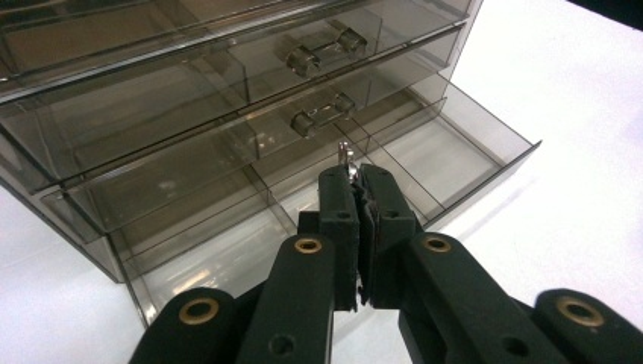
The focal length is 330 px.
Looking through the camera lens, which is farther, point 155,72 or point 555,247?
point 555,247

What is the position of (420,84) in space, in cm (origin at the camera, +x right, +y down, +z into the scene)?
(7.1, -7.0, 23.5)

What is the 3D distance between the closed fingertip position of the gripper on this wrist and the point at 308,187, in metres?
0.086

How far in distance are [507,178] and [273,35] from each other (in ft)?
0.572

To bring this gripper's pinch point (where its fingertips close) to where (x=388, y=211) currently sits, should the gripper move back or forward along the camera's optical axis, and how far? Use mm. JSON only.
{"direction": "back", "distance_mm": 33}

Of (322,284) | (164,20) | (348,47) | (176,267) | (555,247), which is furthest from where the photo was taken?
(555,247)

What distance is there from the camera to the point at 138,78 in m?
0.101

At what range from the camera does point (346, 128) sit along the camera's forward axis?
228 millimetres

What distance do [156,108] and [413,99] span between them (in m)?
0.193

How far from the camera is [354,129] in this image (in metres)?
0.227

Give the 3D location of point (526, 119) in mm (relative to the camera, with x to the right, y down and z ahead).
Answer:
(158, -49, 251)

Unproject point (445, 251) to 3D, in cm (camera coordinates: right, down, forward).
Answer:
(2.7, 1.5, 7.1)

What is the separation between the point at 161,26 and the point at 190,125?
1.34 inches

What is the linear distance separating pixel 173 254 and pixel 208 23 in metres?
0.112

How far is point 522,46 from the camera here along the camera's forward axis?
31.7 cm

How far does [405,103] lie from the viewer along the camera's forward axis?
24.8 cm

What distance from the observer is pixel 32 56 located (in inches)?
3.65

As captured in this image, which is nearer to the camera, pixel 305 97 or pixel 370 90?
pixel 305 97

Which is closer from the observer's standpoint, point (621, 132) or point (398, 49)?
point (398, 49)

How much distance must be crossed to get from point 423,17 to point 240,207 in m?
0.140

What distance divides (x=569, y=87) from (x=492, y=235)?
0.610ft

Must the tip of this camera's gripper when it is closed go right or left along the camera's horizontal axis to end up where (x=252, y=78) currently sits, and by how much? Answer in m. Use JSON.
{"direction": "left", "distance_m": 0.036}

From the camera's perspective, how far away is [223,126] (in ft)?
0.439

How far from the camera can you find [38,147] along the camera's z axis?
3.76 inches

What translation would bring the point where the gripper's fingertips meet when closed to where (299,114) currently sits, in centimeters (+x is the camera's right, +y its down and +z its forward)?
(-2.0, -4.0, 4.2)

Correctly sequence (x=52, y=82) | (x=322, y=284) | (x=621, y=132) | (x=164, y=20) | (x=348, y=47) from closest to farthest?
(x=322, y=284) → (x=52, y=82) → (x=164, y=20) → (x=348, y=47) → (x=621, y=132)

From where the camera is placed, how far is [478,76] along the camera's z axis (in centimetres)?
28.1
